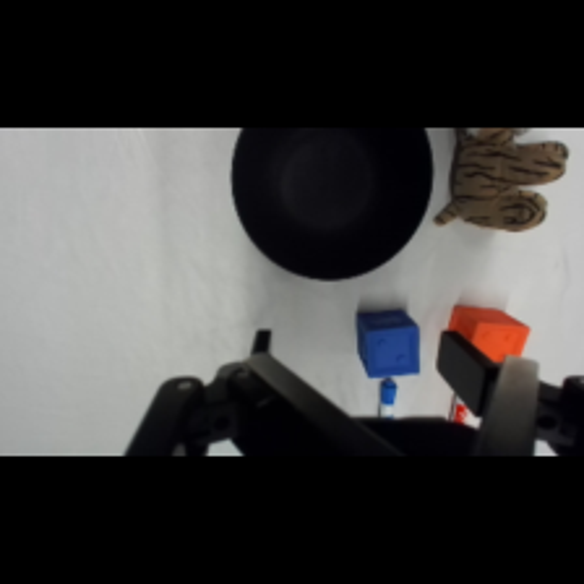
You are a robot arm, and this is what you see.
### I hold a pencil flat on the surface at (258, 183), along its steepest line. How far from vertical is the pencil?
29 deg

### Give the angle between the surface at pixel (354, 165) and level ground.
1 deg

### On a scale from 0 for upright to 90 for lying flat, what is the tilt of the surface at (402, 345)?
88 deg

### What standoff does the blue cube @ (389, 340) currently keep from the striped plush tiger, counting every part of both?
4.0 inches

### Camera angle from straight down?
16 deg

